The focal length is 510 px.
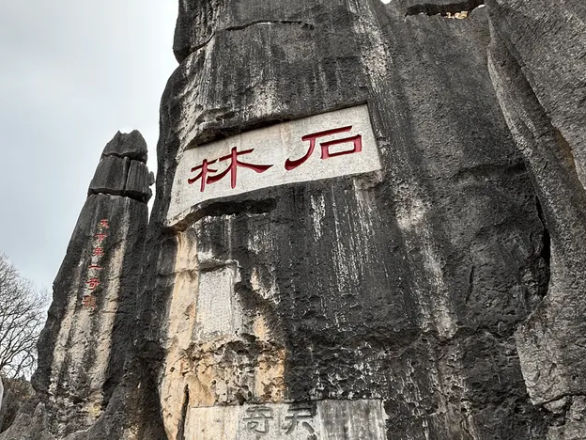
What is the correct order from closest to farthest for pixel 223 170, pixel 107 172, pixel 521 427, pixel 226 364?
pixel 521 427, pixel 226 364, pixel 223 170, pixel 107 172

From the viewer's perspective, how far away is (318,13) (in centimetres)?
563

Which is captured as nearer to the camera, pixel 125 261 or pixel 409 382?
pixel 409 382

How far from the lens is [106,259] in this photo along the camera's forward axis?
18.4ft

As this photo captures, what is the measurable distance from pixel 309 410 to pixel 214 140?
2804mm

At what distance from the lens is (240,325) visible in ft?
12.8

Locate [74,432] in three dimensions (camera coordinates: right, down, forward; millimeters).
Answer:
(-2054, 1986, 4393)

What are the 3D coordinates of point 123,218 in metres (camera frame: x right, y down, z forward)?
(-2.10, -0.02, 5.99)

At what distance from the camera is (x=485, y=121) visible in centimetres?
447

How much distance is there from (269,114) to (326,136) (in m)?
0.63

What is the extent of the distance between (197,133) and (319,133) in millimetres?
1223

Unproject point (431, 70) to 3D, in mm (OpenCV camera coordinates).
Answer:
(1206, -1340, 4954)

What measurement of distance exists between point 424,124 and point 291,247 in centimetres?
158

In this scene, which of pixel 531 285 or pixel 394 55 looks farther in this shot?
pixel 394 55

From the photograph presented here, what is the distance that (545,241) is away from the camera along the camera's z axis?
3785 millimetres

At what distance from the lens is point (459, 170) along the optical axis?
4231 millimetres

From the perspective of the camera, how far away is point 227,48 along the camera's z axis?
5608 millimetres

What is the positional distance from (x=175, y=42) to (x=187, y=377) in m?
4.26

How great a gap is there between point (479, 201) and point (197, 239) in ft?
7.46

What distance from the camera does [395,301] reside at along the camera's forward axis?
3.76 meters

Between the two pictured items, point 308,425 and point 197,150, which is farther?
point 197,150

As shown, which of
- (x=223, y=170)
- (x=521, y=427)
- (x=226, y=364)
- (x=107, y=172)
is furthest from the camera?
(x=107, y=172)

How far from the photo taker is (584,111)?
2892 millimetres
